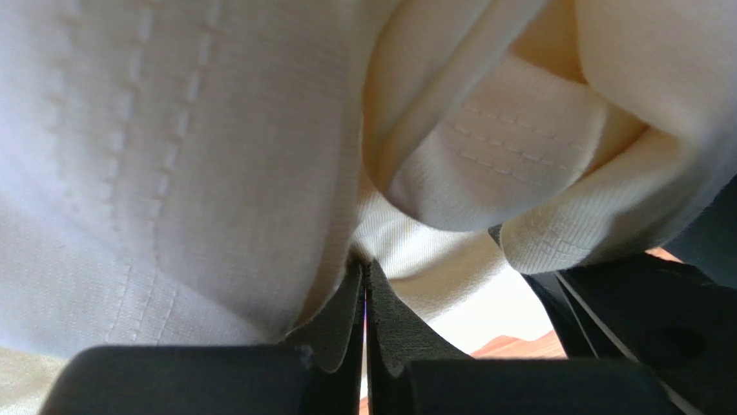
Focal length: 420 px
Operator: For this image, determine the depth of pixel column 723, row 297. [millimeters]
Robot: The depth is 65 millimeters.
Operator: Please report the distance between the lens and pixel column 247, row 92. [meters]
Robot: About 0.091 meters.
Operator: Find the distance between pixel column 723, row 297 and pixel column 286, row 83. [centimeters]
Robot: Roughly 8.9 centimeters.
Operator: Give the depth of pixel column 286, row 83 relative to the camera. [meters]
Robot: 0.094 meters from the camera.
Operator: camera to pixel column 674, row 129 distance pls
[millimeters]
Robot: The depth is 79 millimeters.
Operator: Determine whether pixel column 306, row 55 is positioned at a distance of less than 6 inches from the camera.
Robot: Yep
